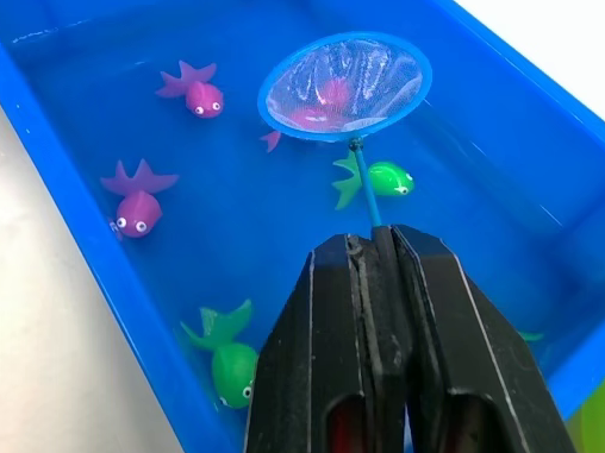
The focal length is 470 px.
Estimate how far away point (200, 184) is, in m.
0.220
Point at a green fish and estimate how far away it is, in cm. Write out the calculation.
Location: (234, 359)
Edges: (216, 311), (233, 407)
Size in the image = sqrt((233 - 216)^2 + (407 - 311)^2) = 97 px
True size: about 3.9 cm
Depth = focal length * true size / size in the image = 470 * 3.9 / 97 = 18.9 cm
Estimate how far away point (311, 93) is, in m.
0.202
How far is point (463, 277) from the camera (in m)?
0.071
